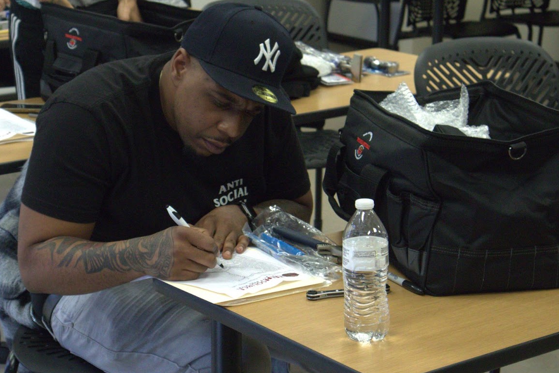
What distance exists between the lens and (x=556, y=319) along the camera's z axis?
54.1 inches

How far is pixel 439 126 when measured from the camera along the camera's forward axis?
1646mm

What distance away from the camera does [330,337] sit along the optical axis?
1.30 m

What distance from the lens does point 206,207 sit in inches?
69.9

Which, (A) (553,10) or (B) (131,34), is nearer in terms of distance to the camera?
(B) (131,34)

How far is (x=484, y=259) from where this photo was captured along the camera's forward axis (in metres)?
1.44

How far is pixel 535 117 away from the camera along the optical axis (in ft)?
5.52

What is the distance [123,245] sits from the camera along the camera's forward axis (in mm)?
1543

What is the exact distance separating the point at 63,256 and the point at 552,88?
1576 mm

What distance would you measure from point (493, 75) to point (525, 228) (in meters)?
1.27

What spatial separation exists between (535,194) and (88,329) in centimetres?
84

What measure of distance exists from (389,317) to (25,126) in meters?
1.38

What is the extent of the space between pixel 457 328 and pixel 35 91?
196 centimetres

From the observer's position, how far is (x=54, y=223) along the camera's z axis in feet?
5.08

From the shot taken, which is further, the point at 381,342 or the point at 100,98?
the point at 100,98

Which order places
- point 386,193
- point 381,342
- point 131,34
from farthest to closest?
point 131,34
point 386,193
point 381,342

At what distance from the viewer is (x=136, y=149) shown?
1649 mm

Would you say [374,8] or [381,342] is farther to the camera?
[374,8]

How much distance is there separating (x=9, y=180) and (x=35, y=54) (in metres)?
1.65

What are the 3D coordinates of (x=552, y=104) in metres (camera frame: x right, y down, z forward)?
(0.76, -0.23, 2.57)

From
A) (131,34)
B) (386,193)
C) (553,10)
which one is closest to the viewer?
(386,193)

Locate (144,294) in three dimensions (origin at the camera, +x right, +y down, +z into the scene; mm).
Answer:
(-253, 202, 1692)

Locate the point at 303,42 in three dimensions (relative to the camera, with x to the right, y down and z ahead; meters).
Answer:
(0.09, -0.52, 3.28)
